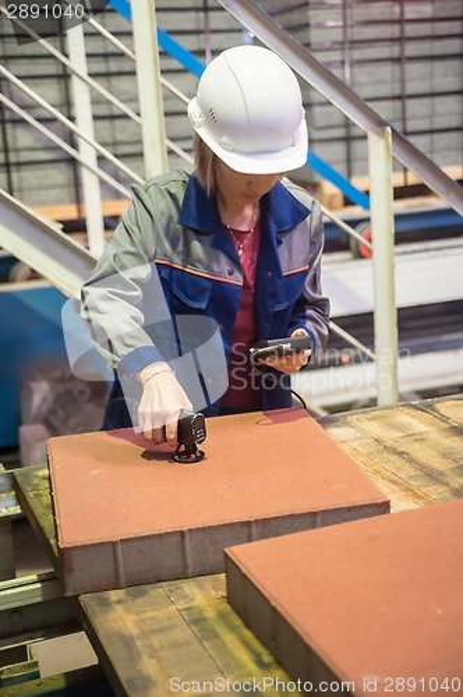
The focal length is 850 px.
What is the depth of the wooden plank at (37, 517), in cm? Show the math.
Edges: (39, 466), (53, 568)
Physical size ≈ 18.4 cm
Size in pixels = √((53 - 39)² + (568 - 466)²) = 103 px
Depth = focal length · physical size / size in pixels = 850 · 18.4 / 103 = 151.8 cm
